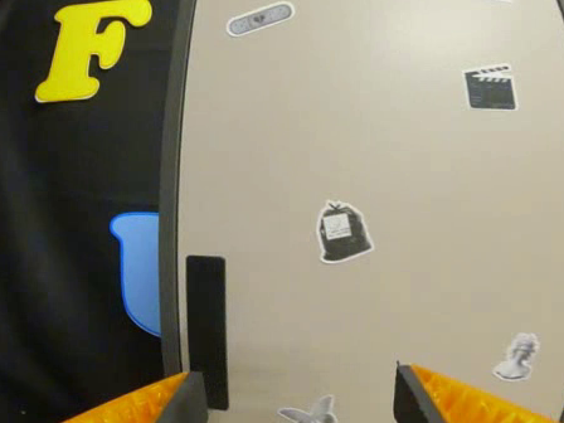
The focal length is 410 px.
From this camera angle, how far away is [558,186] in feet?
0.847

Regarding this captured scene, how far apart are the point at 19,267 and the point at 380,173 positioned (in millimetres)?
809

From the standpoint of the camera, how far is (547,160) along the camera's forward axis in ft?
0.853

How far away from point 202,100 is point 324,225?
0.147 metres

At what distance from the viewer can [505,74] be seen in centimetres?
26.6

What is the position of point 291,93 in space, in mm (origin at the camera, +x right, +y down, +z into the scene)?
(7, -101, 292)

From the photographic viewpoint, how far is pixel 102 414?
10.3cm

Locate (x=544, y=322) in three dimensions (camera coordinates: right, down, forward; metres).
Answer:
(0.204, 0.103, 0.257)

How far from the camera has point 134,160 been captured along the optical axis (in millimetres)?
761

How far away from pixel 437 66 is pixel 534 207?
0.472 feet

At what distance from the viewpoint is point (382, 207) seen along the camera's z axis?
0.919 feet

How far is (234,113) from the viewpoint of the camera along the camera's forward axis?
0.979 ft

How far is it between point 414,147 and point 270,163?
0.352ft

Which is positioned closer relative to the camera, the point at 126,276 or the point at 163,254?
the point at 163,254

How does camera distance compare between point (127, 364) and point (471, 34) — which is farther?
point (127, 364)

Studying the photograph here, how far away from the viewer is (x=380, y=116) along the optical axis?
28.2cm

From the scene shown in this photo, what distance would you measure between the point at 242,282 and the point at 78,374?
0.723 m

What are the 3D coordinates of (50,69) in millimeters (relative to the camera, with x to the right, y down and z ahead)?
(-545, -367, 777)

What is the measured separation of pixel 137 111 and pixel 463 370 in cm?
75.9

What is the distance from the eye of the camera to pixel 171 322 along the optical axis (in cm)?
28.6

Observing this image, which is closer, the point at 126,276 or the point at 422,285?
the point at 422,285
